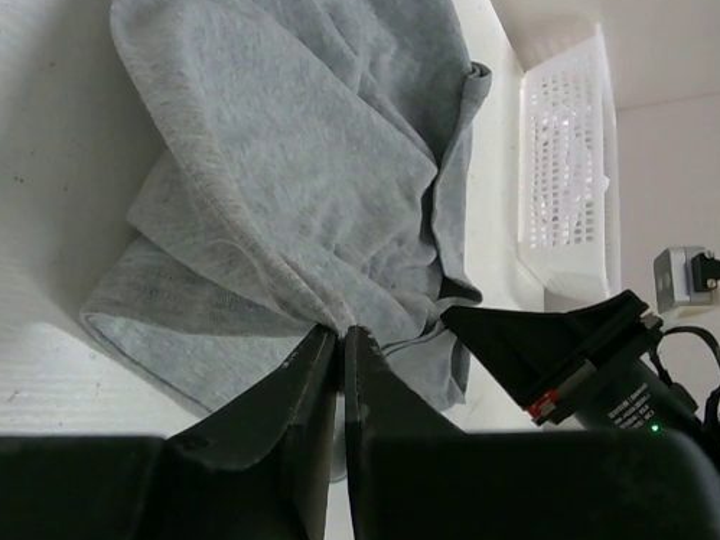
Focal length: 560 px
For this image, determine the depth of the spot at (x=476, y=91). approximately 39.2 cm
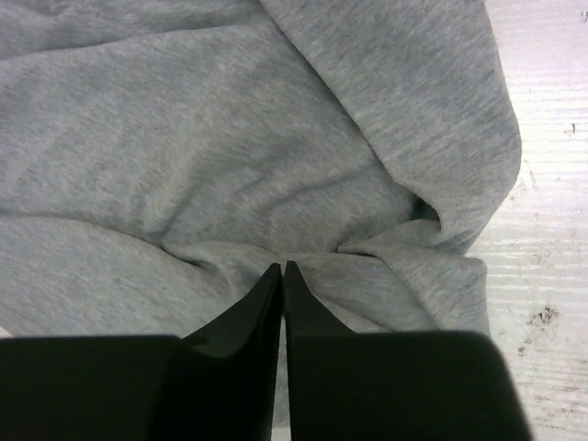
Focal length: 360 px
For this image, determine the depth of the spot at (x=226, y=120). approximately 17.5 cm
